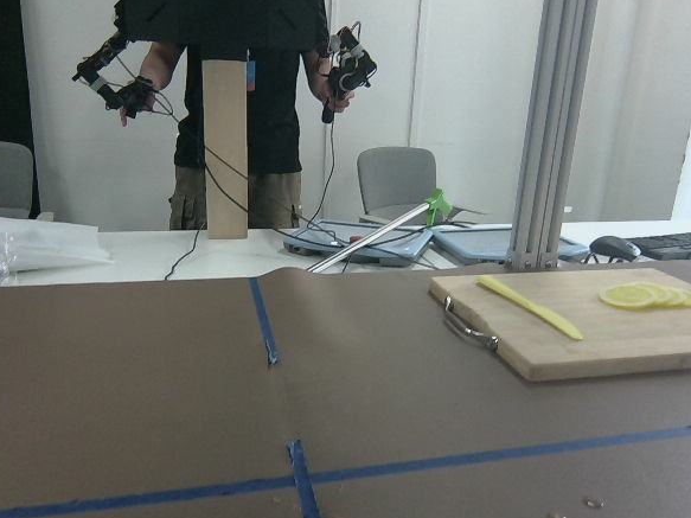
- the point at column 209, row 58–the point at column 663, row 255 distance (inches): 43.4
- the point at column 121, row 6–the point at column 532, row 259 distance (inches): 37.4
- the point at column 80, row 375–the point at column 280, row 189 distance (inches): 50.8
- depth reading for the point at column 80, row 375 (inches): 18.0
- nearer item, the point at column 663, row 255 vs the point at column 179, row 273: point at column 179, row 273
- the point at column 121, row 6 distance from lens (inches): 44.0
